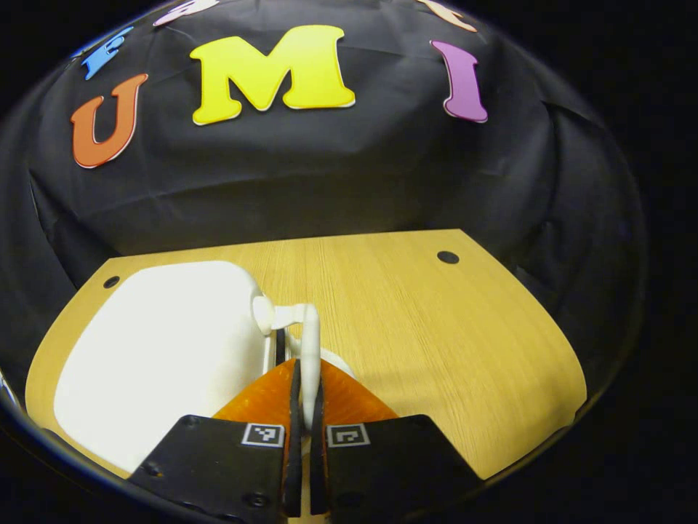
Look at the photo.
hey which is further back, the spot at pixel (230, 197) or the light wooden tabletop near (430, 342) The spot at pixel (230, 197).
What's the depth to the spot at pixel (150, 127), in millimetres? 285 mm.
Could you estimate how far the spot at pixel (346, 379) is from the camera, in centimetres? 11.1 cm.
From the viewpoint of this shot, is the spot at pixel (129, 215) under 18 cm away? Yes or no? No.
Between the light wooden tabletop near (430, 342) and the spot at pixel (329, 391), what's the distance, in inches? 10.1 in.
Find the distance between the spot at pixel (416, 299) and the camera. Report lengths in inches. 15.3 in.
